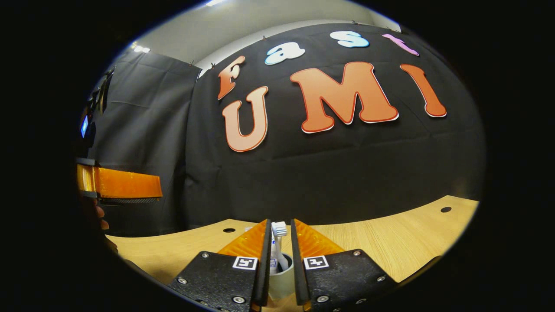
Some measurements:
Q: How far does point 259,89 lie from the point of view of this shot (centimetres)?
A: The camera is 53.0 centimetres from point 259,89.
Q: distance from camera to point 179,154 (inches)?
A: Its depth is about 23.7 inches.
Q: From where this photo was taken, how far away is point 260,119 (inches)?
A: Close to 20.6 inches.
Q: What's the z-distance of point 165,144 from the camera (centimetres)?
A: It's roughly 55.4 centimetres from the lens.
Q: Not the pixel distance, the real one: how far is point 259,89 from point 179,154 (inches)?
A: ~21.7 inches
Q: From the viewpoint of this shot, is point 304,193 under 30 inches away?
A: yes
